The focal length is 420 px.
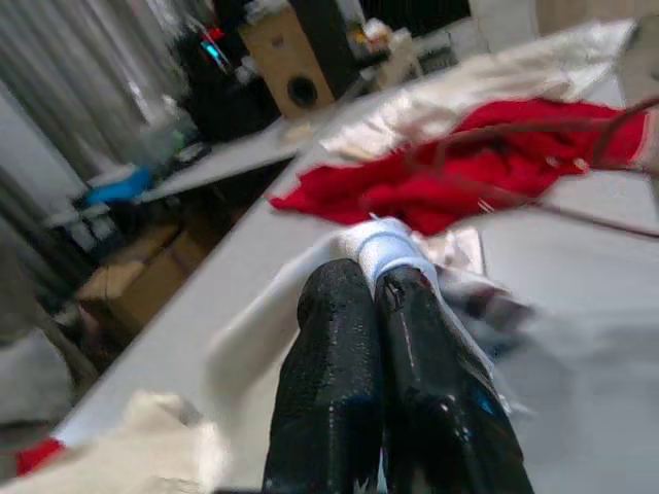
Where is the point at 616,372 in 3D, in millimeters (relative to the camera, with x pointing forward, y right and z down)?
(308, 211, 92)

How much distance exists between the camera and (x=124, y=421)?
0.478 meters

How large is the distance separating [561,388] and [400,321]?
1.011 ft

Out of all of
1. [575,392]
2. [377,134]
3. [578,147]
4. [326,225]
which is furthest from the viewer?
[377,134]

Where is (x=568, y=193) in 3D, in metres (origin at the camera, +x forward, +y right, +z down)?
(0.495, 0.283, -0.064)

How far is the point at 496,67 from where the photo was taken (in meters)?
0.843

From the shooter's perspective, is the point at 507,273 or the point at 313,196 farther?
the point at 313,196

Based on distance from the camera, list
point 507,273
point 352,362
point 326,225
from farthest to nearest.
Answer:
point 326,225
point 507,273
point 352,362

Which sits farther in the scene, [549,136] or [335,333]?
[549,136]

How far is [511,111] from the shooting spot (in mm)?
562

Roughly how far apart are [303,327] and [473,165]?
0.544 m

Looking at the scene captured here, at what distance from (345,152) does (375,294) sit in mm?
838

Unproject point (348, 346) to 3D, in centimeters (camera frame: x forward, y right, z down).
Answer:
(6.3, 0.3, 1.5)

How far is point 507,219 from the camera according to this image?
1.649ft

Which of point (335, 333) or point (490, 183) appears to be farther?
point (490, 183)

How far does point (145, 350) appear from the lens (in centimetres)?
62.0

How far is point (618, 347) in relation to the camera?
1.056 ft

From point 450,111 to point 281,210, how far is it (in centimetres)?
36.2

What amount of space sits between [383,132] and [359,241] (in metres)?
0.827

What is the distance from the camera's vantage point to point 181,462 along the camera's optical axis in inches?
11.43

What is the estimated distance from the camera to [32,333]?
1.067 meters

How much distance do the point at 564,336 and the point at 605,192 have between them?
0.215 metres

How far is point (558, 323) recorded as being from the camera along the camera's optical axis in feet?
1.178
